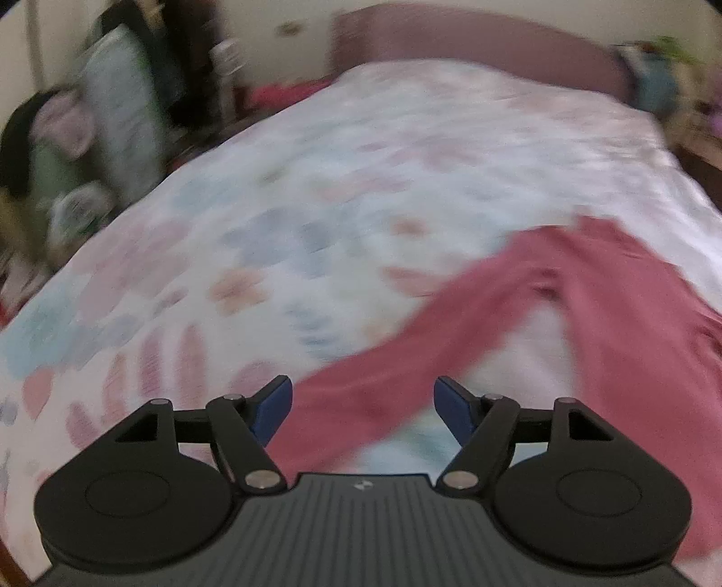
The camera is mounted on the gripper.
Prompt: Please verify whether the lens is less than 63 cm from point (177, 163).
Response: No

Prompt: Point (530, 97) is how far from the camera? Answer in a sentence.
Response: Point (530, 97) sits about 117 cm away.

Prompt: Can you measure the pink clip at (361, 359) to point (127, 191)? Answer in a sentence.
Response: I can't see the pink clip here.

